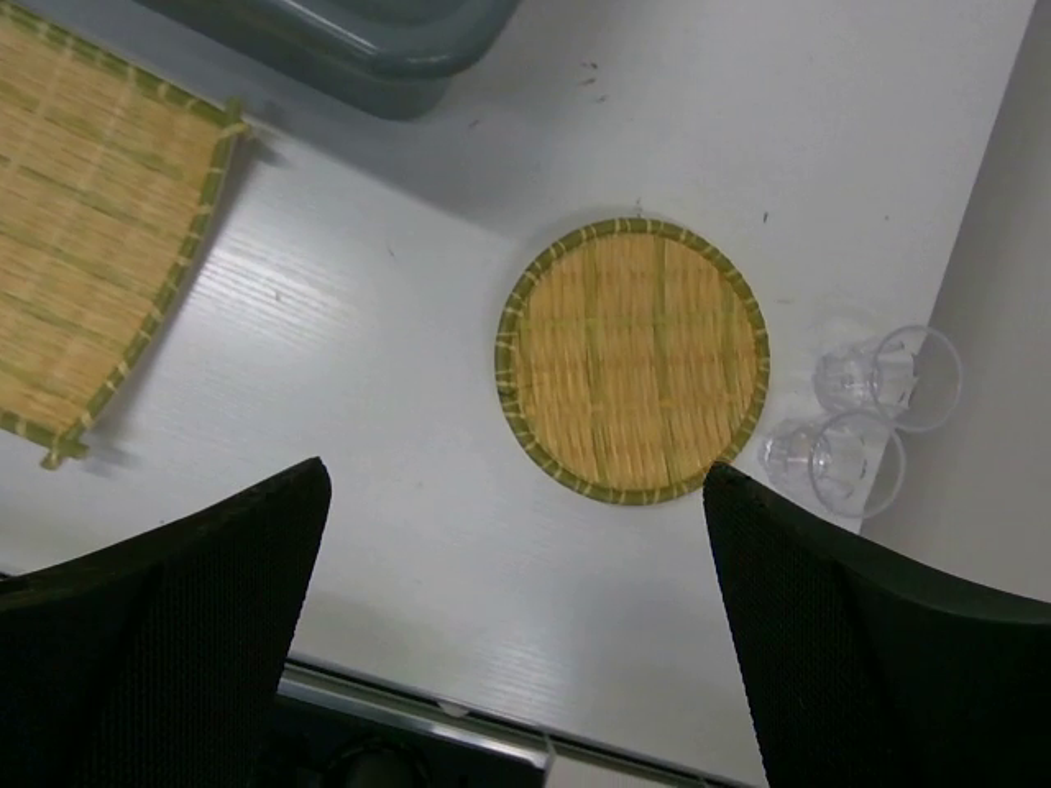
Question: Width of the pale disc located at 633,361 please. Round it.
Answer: 18 centimetres

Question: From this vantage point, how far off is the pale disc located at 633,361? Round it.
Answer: 41 centimetres

